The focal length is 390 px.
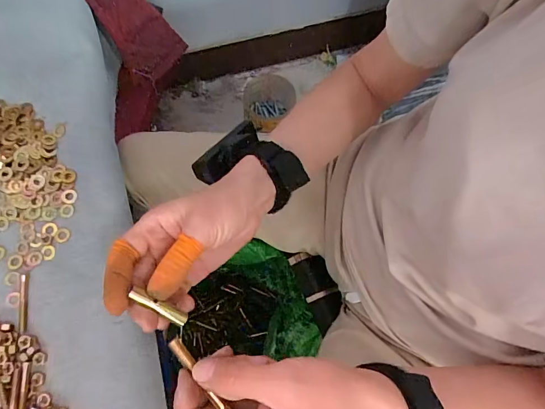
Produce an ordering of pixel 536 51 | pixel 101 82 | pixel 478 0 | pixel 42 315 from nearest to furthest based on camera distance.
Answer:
pixel 536 51 < pixel 478 0 < pixel 42 315 < pixel 101 82

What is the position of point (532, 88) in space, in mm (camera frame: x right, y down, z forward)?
(137, -61, 215)

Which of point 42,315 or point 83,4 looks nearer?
point 42,315

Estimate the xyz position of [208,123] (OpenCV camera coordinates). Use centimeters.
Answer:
(-16.2, -20.4, 95.6)

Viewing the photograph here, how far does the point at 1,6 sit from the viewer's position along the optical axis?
18.11 inches

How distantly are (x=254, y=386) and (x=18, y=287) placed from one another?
0.304m

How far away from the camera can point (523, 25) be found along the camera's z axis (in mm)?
221

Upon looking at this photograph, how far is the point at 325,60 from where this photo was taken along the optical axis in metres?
1.000

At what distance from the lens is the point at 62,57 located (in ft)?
1.547

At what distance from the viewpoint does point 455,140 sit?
0.258m

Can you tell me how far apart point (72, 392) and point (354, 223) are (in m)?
0.334

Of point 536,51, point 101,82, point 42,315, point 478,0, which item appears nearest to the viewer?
point 536,51

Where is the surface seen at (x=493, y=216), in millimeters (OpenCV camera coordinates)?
(134, 7, 246)

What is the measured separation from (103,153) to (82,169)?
0.105 feet

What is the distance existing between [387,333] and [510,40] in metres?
0.300

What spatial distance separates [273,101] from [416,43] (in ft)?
2.056

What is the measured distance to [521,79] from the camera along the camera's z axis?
0.219 meters

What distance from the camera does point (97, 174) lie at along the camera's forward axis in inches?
17.08

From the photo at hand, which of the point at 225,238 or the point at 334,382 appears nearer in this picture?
the point at 334,382

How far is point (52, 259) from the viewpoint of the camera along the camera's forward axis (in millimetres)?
395

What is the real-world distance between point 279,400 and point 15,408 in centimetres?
28.3

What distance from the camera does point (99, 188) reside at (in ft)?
1.400

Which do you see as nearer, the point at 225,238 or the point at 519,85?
the point at 519,85
